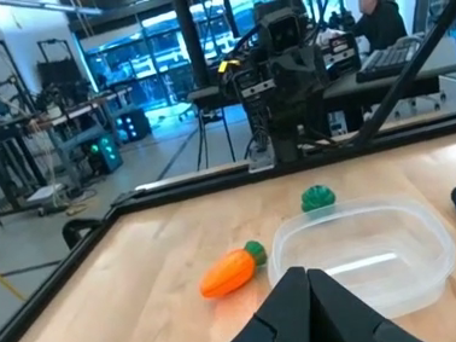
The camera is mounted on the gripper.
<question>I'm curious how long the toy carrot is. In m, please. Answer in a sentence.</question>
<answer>Taking its longest dimension, the toy carrot measures about 0.091 m.</answer>
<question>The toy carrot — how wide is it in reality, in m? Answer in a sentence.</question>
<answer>The width across the toy carrot works out to 0.038 m.</answer>
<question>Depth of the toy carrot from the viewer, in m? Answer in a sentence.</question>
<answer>The scene depth at the toy carrot is 0.445 m.</answer>
